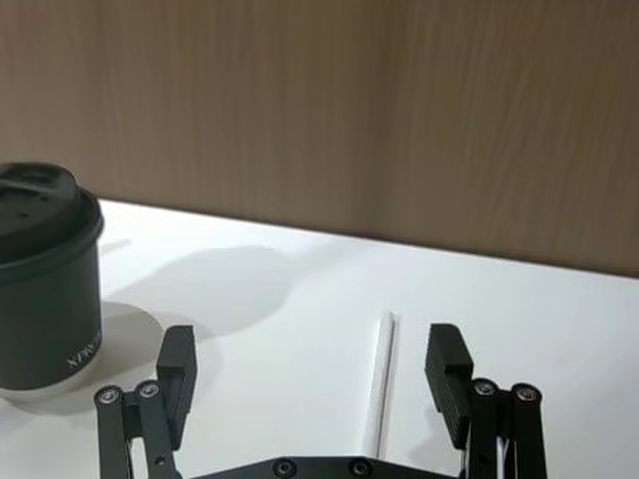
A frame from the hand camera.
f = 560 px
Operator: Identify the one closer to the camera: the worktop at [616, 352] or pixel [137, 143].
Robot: worktop at [616, 352]
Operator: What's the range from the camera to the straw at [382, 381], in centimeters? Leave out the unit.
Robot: 32.1
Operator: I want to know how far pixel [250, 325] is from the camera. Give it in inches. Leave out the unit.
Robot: 13.9
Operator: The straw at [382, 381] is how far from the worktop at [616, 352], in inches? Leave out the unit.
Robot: 5.9
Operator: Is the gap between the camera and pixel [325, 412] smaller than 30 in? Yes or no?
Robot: yes
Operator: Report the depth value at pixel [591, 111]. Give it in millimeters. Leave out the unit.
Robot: 364
